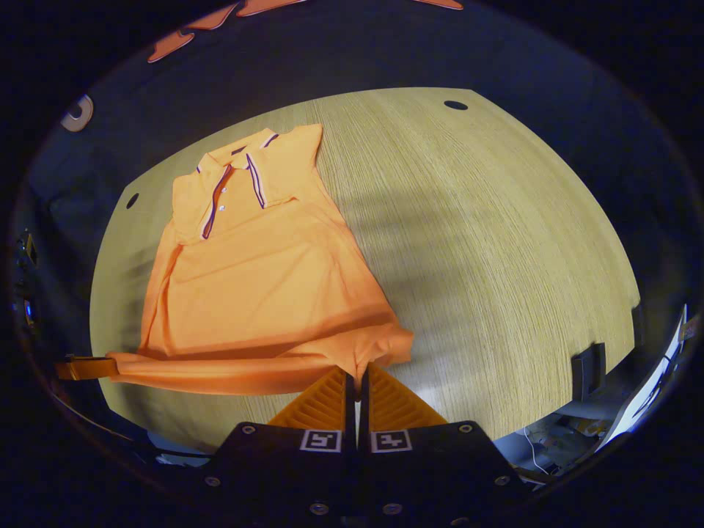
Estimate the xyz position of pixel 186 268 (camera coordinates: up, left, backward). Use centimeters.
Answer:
(-0.5, 22.9, -26.8)

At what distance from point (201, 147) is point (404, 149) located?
0.490m

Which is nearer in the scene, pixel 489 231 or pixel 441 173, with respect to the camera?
pixel 489 231

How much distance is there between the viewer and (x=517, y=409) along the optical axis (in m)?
0.152

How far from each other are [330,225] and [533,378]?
30.2cm

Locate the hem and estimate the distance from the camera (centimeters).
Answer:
[235, 370], 16.4 centimeters

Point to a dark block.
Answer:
[587, 363]

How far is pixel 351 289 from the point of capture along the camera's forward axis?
0.757 feet

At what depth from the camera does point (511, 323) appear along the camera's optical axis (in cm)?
19.4

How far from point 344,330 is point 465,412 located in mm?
156

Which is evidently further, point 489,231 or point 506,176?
point 506,176

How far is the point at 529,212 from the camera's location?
241 mm

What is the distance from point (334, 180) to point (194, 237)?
219 millimetres

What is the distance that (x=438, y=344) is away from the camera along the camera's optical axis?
0.651ft

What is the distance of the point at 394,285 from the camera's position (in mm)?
228

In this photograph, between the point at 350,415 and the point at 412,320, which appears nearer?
the point at 350,415

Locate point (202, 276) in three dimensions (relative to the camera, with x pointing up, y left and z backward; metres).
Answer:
(-0.017, 0.192, -0.259)

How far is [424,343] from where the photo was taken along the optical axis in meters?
0.201

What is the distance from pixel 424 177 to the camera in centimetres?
28.2

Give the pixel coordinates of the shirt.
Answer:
[272,272]
